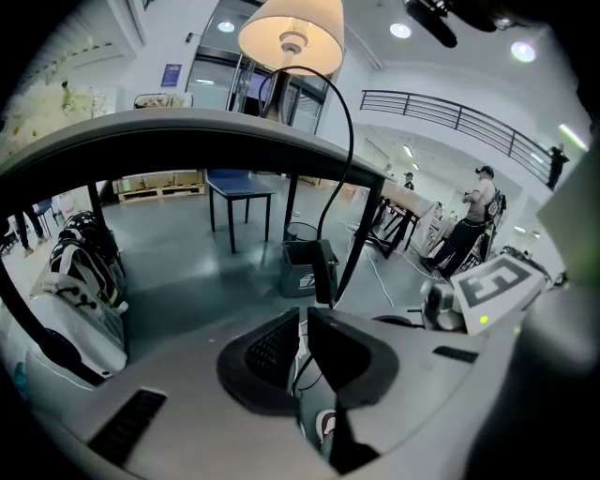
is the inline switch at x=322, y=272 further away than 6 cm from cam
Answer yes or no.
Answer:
Yes
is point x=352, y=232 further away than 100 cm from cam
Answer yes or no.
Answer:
Yes
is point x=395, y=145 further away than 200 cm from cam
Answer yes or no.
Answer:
Yes
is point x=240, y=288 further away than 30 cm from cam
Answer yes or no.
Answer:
Yes
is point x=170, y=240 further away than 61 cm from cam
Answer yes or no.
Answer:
Yes
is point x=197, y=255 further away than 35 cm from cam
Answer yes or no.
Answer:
Yes
